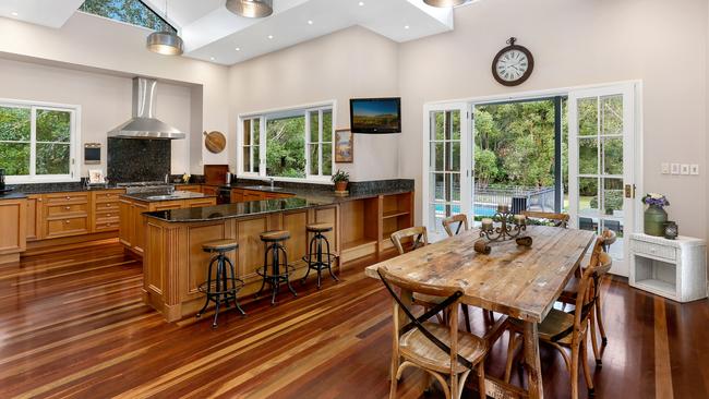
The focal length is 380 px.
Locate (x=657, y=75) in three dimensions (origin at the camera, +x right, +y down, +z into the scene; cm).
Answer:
(326, -133, 408)

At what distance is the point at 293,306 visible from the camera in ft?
11.7

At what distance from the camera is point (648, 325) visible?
3104 mm

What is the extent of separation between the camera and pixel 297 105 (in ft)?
20.8

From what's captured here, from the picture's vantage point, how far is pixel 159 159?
24.5 feet

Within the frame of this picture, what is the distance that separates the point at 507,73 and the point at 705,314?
135 inches

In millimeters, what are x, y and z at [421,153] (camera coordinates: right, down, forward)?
(1080, -746, 6098)

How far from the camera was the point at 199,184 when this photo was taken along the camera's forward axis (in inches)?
291

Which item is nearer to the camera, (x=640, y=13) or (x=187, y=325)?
(x=187, y=325)

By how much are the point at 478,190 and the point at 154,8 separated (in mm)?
10459

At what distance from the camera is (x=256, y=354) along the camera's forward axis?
2635 mm

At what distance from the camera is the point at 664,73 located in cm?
404

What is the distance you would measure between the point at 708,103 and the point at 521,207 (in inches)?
177

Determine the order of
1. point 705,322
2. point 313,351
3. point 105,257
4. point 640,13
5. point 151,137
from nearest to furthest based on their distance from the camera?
point 313,351 → point 705,322 → point 640,13 → point 105,257 → point 151,137

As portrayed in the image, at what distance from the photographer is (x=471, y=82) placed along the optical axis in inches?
216

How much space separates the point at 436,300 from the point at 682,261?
9.26ft

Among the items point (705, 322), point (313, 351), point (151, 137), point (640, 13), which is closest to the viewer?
point (313, 351)

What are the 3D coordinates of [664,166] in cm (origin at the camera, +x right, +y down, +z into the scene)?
(334, -36, 407)

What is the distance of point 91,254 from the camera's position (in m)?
5.54

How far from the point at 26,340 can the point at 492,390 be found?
3329 mm

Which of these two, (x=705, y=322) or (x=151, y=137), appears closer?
(x=705, y=322)

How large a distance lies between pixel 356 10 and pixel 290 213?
9.35 ft
